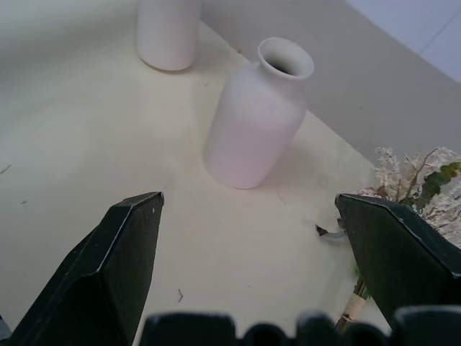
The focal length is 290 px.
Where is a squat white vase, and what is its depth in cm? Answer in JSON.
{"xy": [256, 123], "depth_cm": 23.8}
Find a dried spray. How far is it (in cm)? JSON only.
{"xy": [418, 183], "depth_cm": 29.8}
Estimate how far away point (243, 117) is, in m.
0.240
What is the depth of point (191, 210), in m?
0.285
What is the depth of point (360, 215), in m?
0.089
